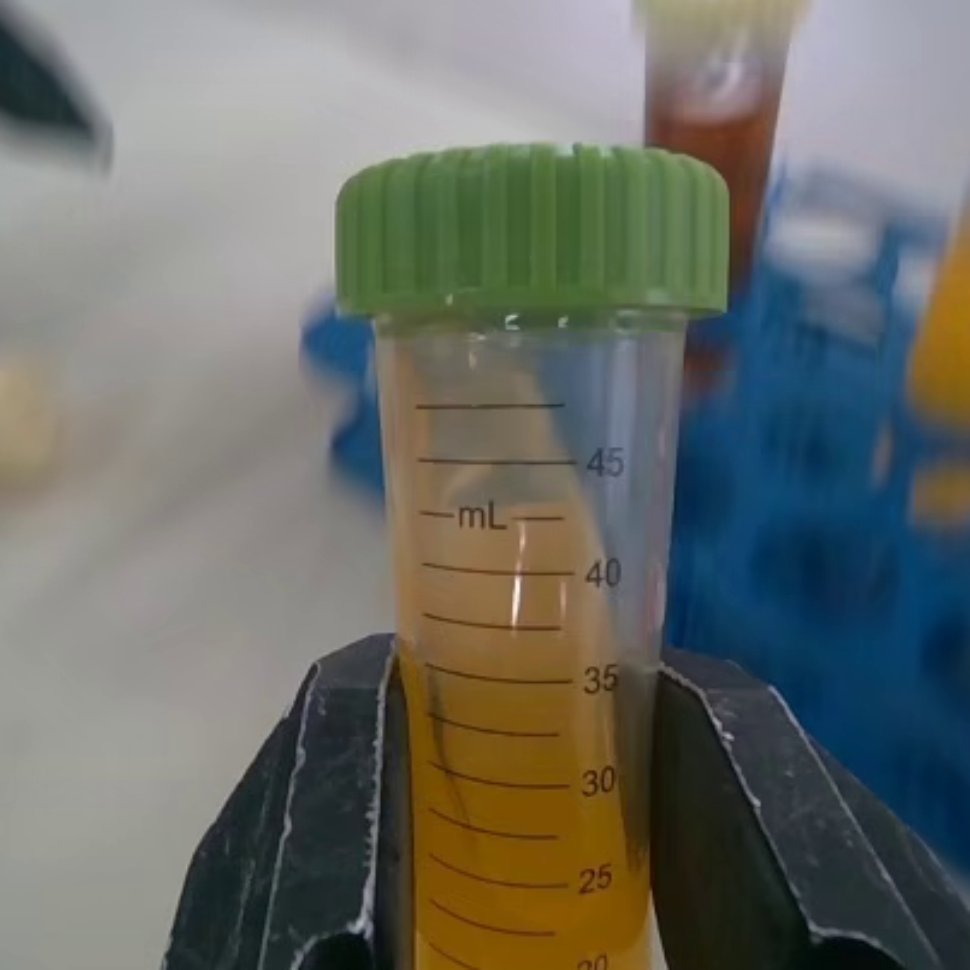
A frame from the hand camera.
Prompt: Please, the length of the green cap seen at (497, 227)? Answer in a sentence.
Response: My estimate is 32 millimeters.

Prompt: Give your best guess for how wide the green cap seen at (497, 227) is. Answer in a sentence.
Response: I'd say 12 millimeters.

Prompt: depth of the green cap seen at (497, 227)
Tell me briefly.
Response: About 71 millimeters from the camera.

